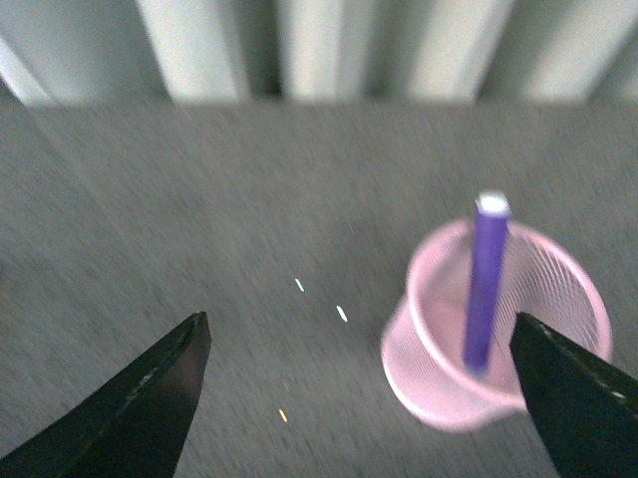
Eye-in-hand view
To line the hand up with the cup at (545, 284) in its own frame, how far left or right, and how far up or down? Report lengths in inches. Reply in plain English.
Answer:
The alignment correction needed for the cup at (545, 284) in the tool frame is 4.1 in right and 1.8 in down.
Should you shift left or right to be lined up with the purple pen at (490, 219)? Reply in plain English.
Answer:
Compared with the jaws, the purple pen at (490, 219) is off to the right.
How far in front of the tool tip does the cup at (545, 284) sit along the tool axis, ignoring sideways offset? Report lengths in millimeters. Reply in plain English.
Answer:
The along-axis distance from the fingertips to the cup at (545, 284) works out to 85 mm.
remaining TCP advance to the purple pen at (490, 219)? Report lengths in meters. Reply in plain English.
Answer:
Only counting the approach direction, the purple pen at (490, 219) is forward of the fingertip plane by 0.082 m.
